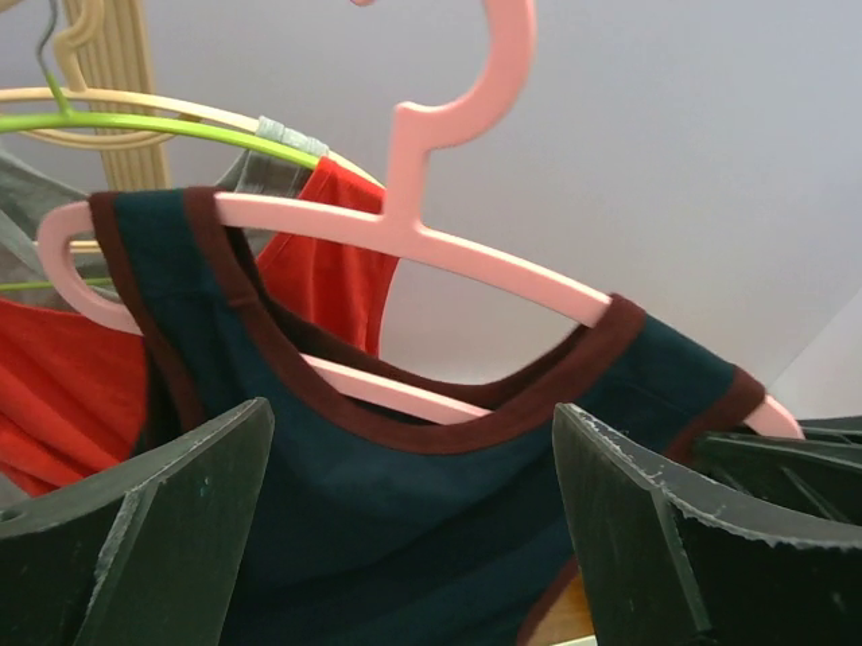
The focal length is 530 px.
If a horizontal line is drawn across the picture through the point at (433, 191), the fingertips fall below it.
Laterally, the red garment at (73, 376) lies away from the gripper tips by 26.6 cm left.
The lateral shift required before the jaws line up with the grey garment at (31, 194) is 26.7 cm left.
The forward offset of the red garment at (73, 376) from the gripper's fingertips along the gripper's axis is 15.4 cm.
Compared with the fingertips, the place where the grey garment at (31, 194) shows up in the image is higher.
